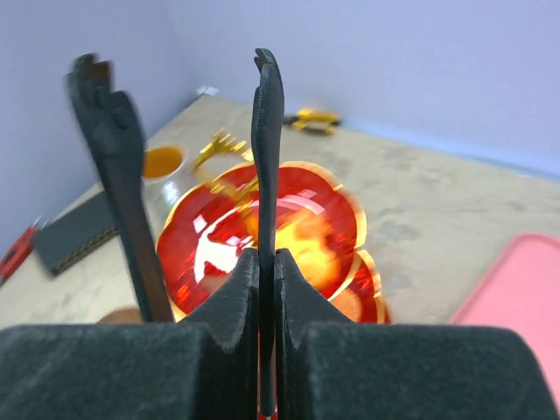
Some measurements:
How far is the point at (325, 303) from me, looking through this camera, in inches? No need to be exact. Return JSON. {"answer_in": 4}
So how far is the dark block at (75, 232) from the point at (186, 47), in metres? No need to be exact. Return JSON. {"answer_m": 0.51}
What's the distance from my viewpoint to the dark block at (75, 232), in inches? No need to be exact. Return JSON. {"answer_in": 25}
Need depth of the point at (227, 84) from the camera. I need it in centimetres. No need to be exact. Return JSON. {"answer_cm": 90}
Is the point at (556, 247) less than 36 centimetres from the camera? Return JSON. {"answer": false}
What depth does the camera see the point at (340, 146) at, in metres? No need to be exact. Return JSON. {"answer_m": 0.72}
